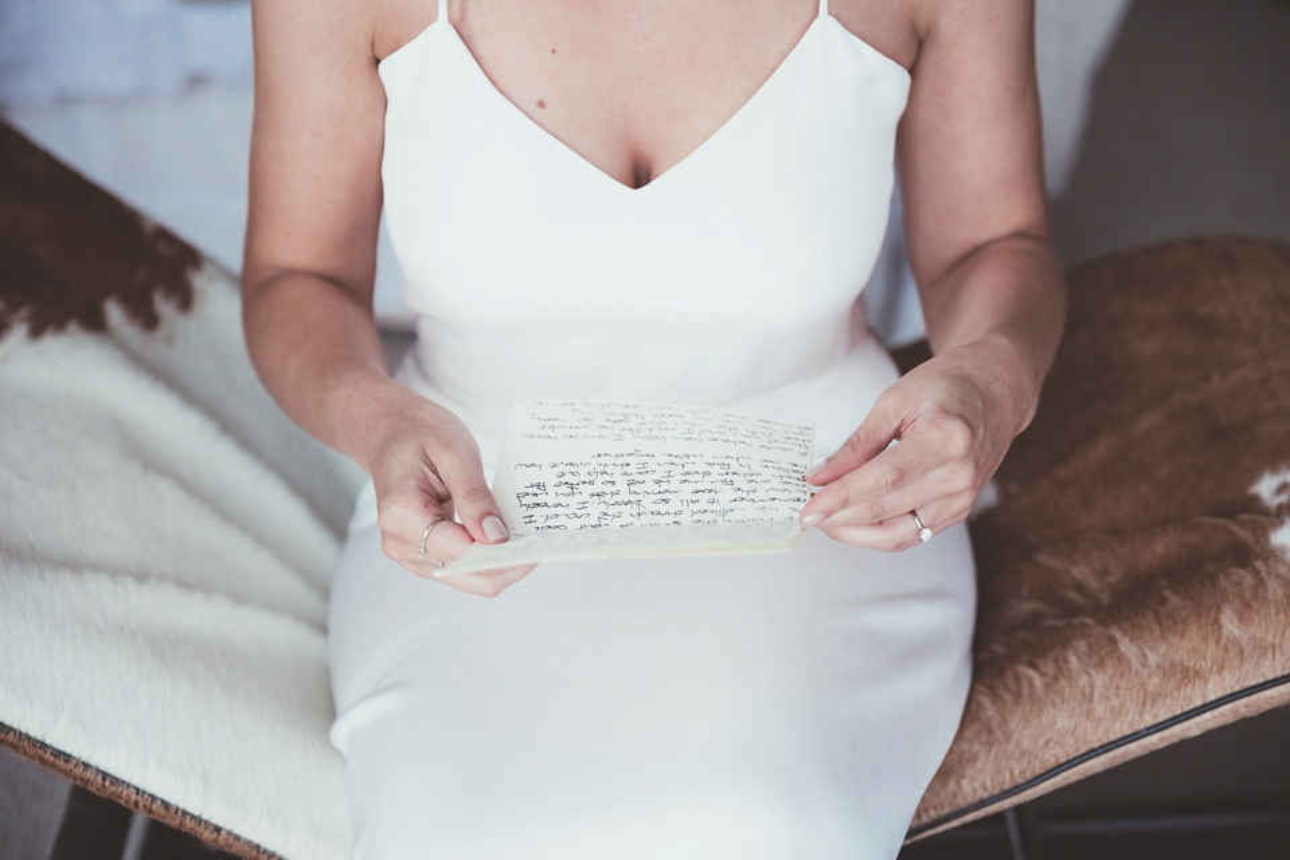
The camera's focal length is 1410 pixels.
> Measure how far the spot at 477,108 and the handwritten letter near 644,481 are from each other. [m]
0.284 metres.
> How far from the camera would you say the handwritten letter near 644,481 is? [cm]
73.4 centimetres.
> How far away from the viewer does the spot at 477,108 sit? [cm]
87.2 centimetres.
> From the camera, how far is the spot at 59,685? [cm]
81.5 centimetres.
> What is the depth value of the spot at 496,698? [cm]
81.5 centimetres.
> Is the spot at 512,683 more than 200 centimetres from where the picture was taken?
No.
